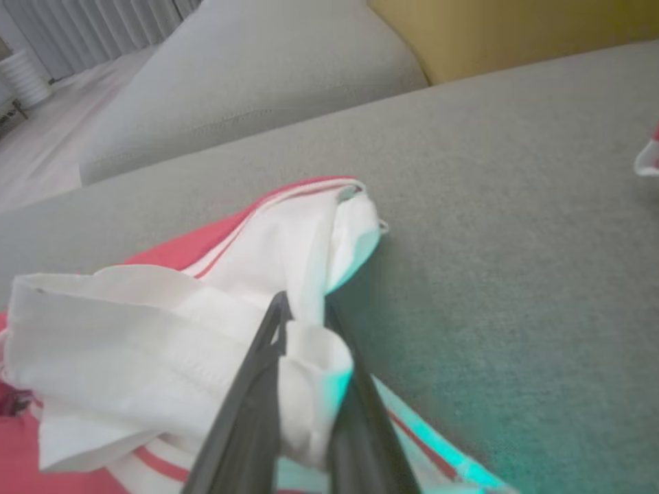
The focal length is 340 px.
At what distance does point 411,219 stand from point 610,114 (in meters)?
0.143

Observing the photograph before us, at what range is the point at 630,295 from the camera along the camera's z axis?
0.417 feet

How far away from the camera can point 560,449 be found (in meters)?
0.099

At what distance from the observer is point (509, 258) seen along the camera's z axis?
14.7cm

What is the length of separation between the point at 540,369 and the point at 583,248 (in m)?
0.060

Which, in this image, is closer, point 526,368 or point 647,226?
point 526,368

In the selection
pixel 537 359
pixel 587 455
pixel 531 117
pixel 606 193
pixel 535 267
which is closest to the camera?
pixel 587 455

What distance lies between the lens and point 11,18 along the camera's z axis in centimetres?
276.7

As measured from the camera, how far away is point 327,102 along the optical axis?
1.527ft

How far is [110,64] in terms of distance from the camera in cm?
291.7

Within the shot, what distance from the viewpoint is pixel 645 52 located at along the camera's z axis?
26.8 centimetres

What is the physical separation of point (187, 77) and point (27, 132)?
236.5cm

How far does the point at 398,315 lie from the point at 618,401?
0.237 ft

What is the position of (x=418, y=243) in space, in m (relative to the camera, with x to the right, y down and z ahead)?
(0.041, -0.001, 0.162)

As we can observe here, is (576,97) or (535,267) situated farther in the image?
(576,97)

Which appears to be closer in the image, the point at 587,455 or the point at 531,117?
the point at 587,455

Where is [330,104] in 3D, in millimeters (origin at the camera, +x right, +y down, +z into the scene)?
(0, -188, 466)

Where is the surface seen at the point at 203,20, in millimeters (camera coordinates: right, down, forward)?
(-339, -611, 921)

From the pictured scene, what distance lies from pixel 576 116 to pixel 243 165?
21.9cm

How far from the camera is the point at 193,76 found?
54.0cm

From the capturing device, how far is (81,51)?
302.3cm

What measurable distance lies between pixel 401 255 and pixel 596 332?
75mm

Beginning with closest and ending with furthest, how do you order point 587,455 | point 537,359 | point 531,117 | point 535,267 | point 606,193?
point 587,455 < point 537,359 < point 535,267 < point 606,193 < point 531,117
